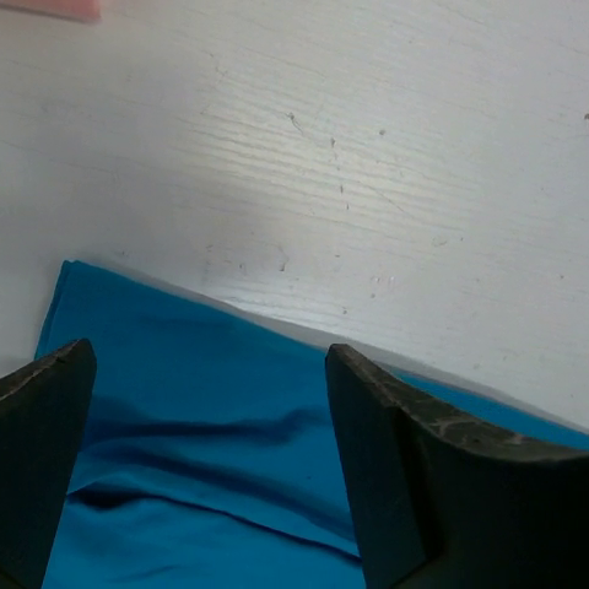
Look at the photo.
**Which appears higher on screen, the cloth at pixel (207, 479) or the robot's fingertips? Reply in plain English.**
The robot's fingertips are higher in the camera image.

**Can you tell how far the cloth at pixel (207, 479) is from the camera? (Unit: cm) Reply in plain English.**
Close to 23.0 cm.

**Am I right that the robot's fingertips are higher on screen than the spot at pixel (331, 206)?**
No.

